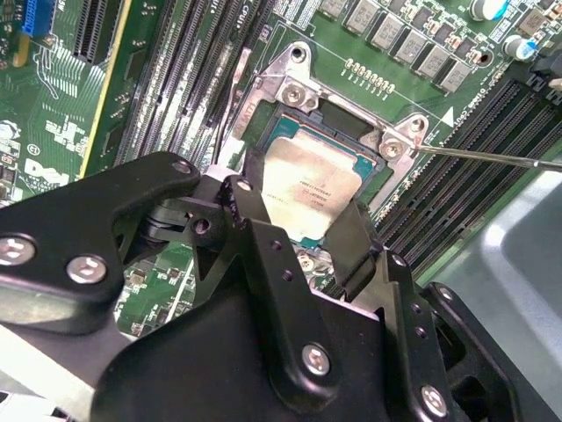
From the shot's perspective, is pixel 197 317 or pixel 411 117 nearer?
pixel 197 317

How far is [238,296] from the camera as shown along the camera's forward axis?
7.7cm

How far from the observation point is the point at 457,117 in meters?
0.142

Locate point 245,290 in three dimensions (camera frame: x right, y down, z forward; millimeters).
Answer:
(-8, 19, 79)

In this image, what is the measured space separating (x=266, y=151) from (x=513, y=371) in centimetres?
10.8

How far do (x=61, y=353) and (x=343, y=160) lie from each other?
0.118m

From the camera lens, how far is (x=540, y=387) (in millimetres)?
123

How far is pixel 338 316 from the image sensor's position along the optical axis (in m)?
0.085

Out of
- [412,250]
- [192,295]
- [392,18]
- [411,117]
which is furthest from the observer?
[192,295]

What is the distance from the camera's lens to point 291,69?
0.430ft

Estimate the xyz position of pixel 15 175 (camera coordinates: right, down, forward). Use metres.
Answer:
(-0.121, -0.016, 0.158)

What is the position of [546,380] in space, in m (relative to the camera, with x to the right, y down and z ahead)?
(0.095, 0.061, 0.122)

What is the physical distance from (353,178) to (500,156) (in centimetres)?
5.6

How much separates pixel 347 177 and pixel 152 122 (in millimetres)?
84

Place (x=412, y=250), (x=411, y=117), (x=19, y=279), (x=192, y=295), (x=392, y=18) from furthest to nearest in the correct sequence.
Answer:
(x=192, y=295)
(x=412, y=250)
(x=411, y=117)
(x=392, y=18)
(x=19, y=279)

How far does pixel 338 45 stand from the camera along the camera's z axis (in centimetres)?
12.8

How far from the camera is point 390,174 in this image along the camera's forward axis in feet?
0.508

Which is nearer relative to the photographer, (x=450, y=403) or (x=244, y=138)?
(x=450, y=403)

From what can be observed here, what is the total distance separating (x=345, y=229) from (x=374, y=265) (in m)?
0.032

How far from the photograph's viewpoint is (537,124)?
13.9cm

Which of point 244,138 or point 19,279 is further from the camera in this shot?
point 244,138

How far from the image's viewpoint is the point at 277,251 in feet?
0.276

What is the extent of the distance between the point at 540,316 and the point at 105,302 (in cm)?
15.3
